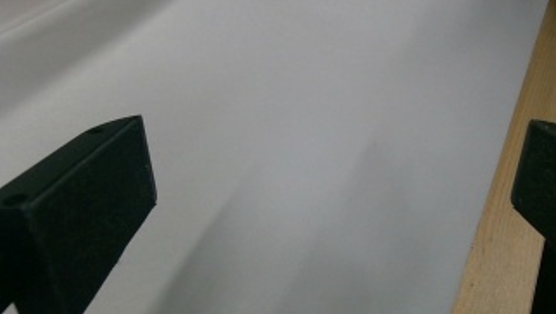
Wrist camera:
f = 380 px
depth to the white sheet seen at column 304, row 106 (centimetres) ... 16.4
the spot at pixel column 434, row 125 distance from lens (centimetres) ... 16.2
which farther the spot at pixel column 151, row 152 vs the spot at pixel column 88, row 21 ... spot at pixel column 88, row 21
